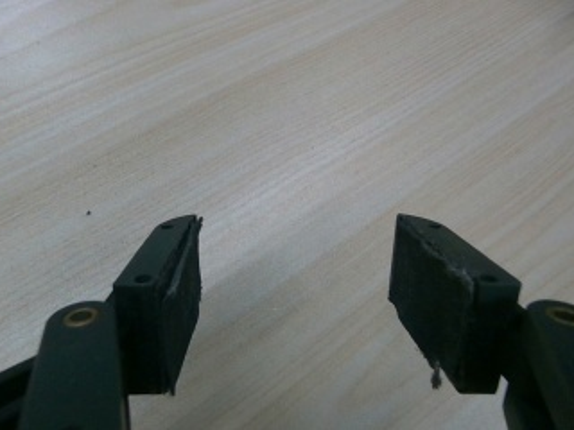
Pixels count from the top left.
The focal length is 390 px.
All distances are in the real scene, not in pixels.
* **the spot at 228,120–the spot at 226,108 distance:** 0.6 cm
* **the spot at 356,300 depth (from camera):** 13.6 cm
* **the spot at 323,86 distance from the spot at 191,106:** 5.8 cm
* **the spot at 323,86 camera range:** 17.1 cm
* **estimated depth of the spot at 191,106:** 15.7 cm
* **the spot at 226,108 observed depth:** 15.9 cm
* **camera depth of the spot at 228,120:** 15.7 cm
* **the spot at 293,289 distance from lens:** 13.4 cm
